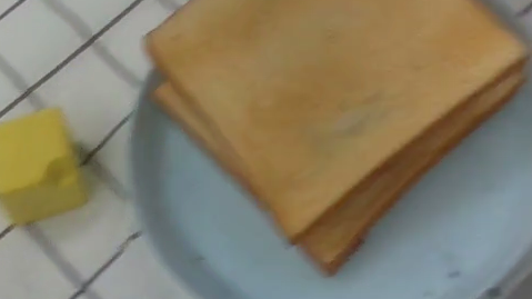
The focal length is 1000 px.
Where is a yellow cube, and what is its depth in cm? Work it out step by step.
Position in the image: (40, 189)
Edge pixels: (18, 118), (48, 216)
Size in the image = √((48 − 18)² + (216 − 118)²) = 102 px
Physical size ≈ 4.6 cm
Depth = focal length × physical size ÷ size in the image = 1000 × 4.6 ÷ 102 = 45.1 cm
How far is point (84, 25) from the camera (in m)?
0.51
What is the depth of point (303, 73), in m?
0.42
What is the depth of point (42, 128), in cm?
44.5
